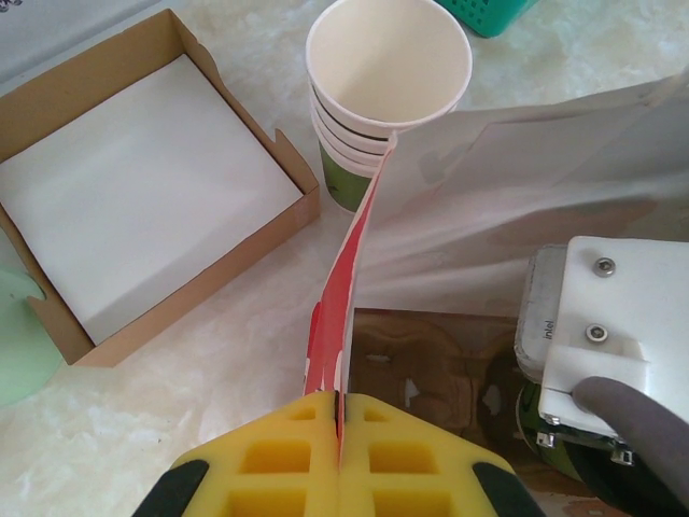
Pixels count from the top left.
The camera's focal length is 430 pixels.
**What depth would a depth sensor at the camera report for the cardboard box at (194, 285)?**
0.296 meters.

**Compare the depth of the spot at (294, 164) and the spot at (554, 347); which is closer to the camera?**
The spot at (554, 347).

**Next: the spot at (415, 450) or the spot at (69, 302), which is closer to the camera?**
The spot at (415, 450).

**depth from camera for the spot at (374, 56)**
0.267 meters.

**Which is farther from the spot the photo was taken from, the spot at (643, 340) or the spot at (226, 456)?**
The spot at (643, 340).

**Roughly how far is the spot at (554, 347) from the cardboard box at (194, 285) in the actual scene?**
0.243 meters.

